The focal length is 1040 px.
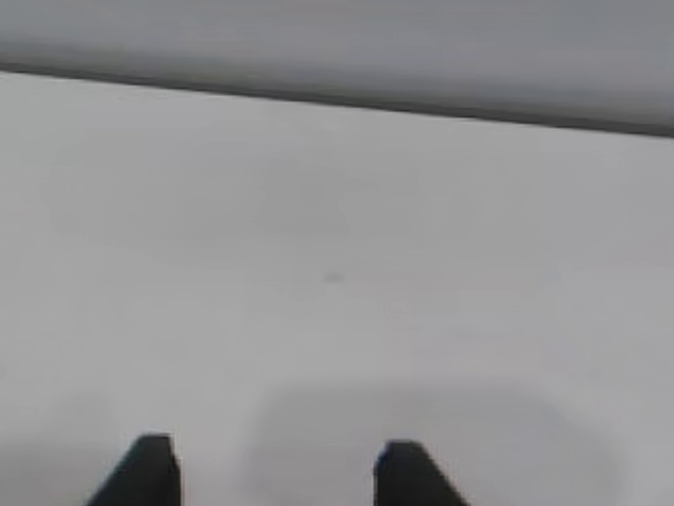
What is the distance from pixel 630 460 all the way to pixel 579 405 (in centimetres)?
1.8

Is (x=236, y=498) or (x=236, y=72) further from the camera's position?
(x=236, y=72)

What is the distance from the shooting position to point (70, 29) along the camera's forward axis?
15.27 inches

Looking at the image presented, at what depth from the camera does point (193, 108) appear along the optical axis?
0.36 m

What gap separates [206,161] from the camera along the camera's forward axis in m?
0.34

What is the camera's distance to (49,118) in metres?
0.35

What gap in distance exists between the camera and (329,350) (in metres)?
0.29

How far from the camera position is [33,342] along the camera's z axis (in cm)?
29.7

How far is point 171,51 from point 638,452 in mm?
225

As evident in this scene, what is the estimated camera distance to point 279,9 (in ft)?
1.18

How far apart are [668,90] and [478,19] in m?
0.07

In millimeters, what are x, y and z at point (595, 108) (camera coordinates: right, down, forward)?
(93, -52, 383)

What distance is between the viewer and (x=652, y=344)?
281 mm

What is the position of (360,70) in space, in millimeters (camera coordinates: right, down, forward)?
(9, -67, 383)

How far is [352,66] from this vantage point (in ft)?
1.25

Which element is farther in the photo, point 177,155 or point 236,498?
point 177,155

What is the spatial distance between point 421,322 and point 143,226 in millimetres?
93

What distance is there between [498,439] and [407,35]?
0.16 metres

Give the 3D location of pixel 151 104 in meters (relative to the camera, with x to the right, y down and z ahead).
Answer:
(-0.064, -0.051, 0.357)

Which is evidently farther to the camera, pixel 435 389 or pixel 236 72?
pixel 236 72

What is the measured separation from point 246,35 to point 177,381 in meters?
0.14
